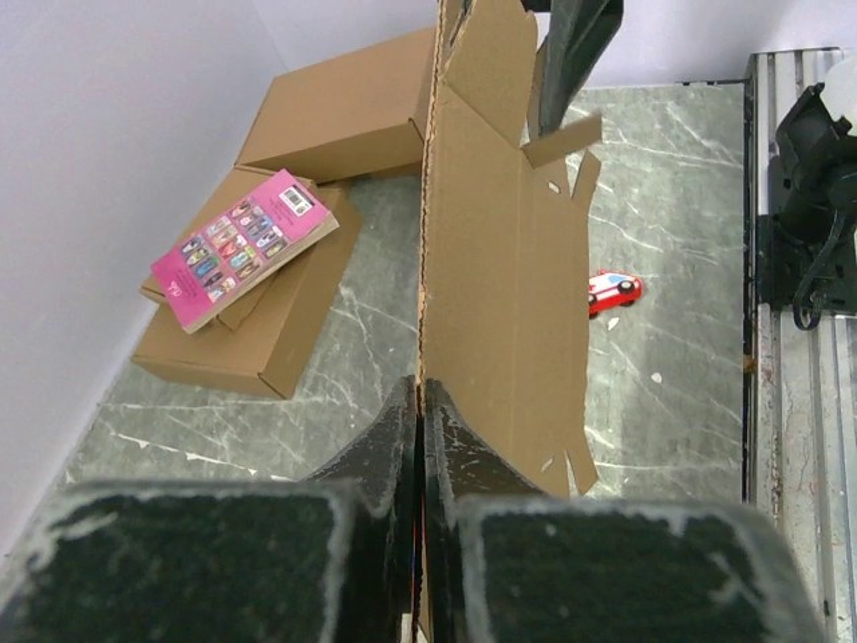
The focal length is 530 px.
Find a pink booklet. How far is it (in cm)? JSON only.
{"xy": [277, 220], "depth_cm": 59.3}
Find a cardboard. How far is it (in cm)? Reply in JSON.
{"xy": [243, 180], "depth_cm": 66.1}
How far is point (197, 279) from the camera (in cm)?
57.7
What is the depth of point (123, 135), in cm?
65.2
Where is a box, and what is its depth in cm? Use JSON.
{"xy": [343, 117], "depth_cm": 64.0}
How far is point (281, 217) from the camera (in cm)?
59.4
